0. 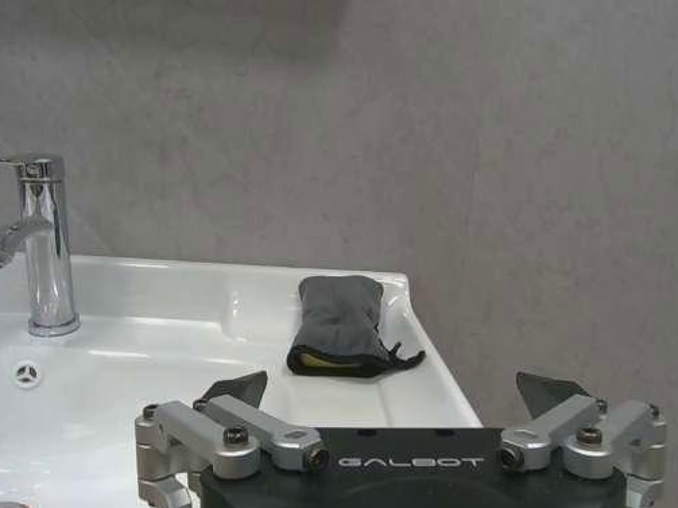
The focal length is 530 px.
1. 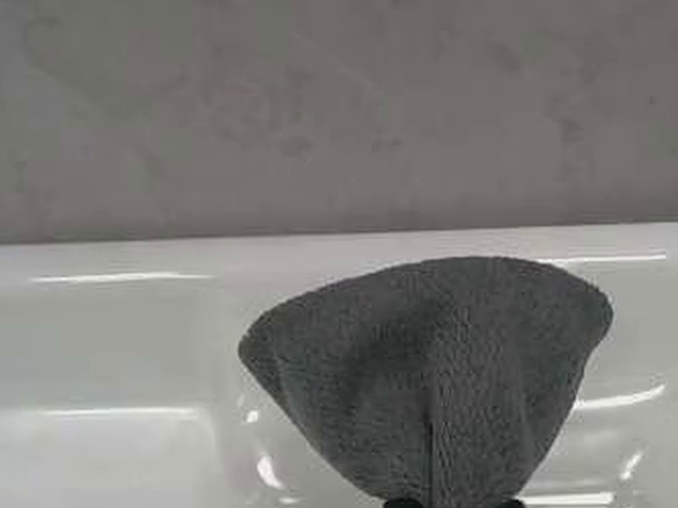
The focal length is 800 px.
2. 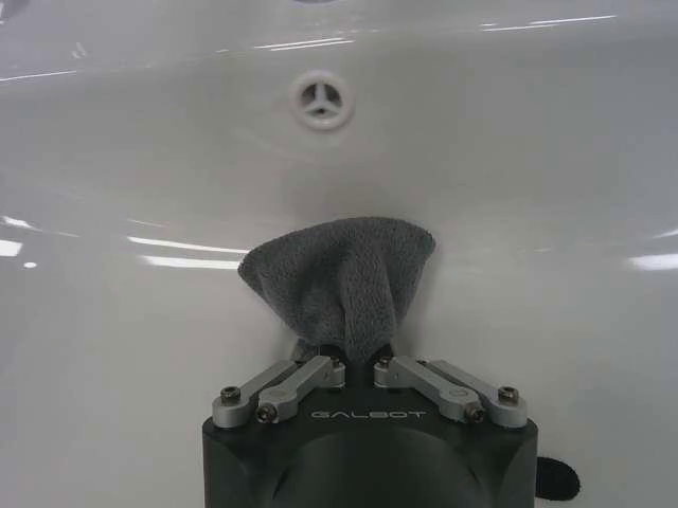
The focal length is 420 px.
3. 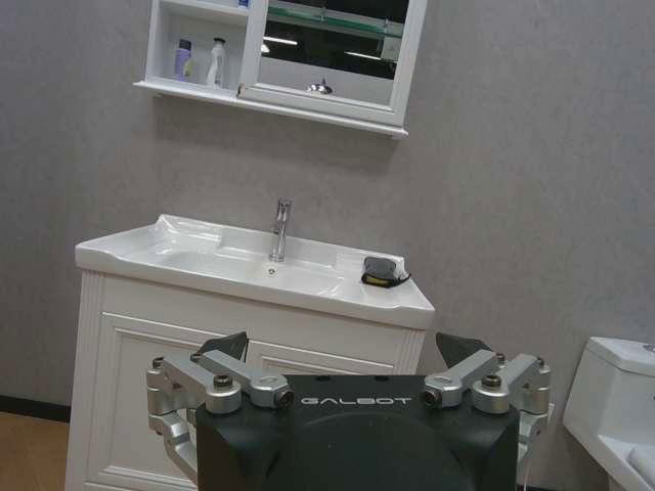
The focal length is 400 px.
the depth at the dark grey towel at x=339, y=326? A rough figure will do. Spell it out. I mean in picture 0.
five hundred twenty-six millimetres
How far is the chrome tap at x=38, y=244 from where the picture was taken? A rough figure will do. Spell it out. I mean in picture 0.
five hundred forty-seven millimetres
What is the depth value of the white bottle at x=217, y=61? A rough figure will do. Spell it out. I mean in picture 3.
one thousand one hundred fourteen millimetres
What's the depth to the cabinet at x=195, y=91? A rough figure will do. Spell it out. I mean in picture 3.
one thousand sixty-seven millimetres
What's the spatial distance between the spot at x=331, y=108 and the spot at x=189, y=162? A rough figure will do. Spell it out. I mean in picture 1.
fifty-eight millimetres
